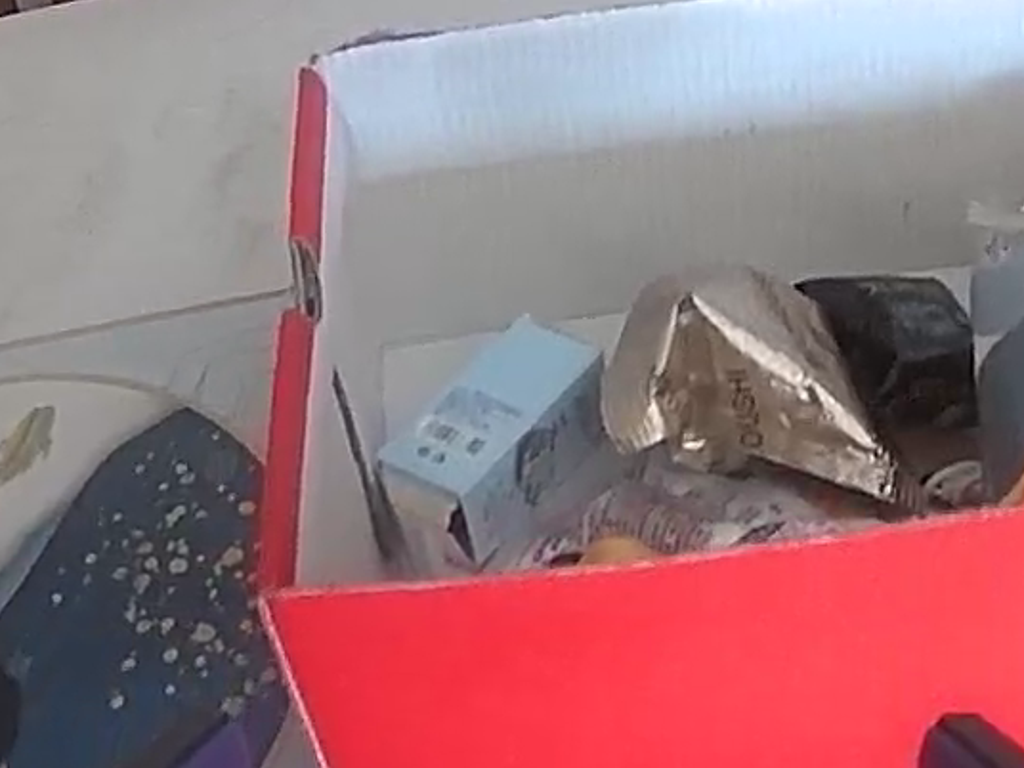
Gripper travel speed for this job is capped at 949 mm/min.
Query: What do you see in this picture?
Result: An open red cardboard box with a white interior holds a light blue carton, a shiny foil packet, a black item and other things, with a dark blue speckled surface beside it.
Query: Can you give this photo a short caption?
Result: Assorted items in an open box
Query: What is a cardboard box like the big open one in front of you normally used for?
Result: Storing or carrying things
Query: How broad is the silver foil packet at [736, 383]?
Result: Close to 0.067 m.
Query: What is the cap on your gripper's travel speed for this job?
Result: 949 mm/min
